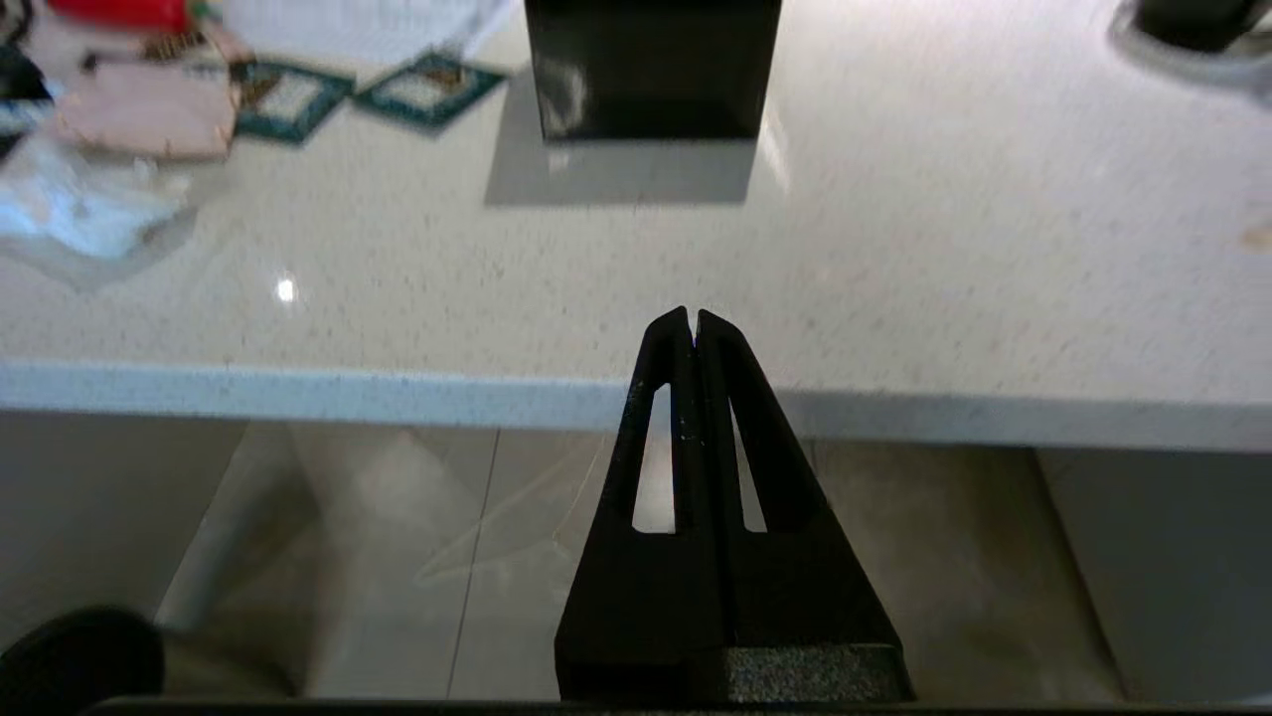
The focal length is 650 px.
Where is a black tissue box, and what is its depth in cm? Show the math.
Position in the image: (651, 66)
Edges: (534, 70), (769, 70)
Size in the image = 769 - 534 = 235 px
Real size ≈ 12.7 cm
Distance from the camera = focal length × real size / size in the image = 650 × 12.7 / 235 = 35.1 cm
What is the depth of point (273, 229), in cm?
33.2
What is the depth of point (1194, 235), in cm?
33.6
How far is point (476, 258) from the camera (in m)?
0.32
